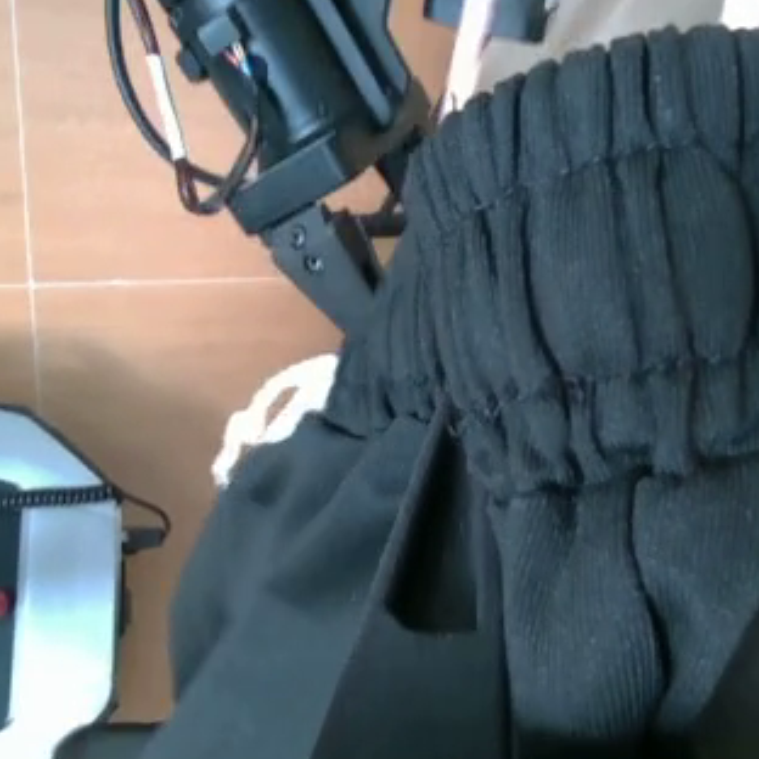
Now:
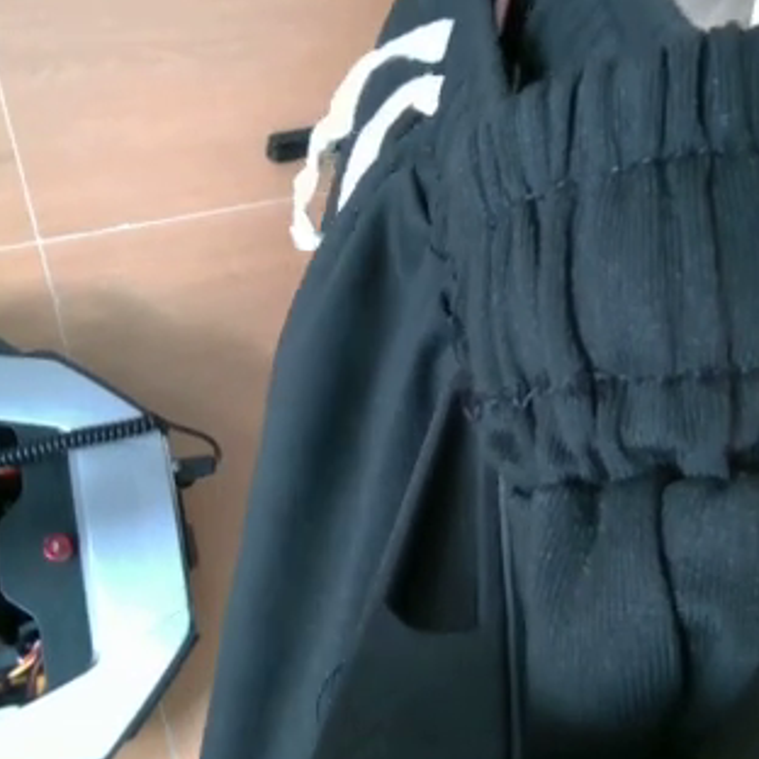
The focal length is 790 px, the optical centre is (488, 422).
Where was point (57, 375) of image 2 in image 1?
[25, 431]
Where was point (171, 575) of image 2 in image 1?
[100, 642]
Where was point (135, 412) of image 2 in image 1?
[94, 479]
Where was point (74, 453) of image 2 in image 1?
[28, 511]
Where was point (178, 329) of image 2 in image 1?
[151, 389]
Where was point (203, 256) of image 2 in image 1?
[187, 322]
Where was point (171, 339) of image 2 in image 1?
[142, 398]
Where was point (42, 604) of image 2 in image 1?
out of view
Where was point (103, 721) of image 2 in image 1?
out of view
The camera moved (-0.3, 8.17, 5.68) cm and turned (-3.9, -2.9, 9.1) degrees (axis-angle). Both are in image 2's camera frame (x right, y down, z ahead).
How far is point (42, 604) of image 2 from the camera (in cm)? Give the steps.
In image 1: out of view, so can't triangulate
Depth ≈ 78.6 cm
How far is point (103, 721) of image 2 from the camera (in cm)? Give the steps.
In image 1: out of view, so can't triangulate
Depth ≈ 78.5 cm
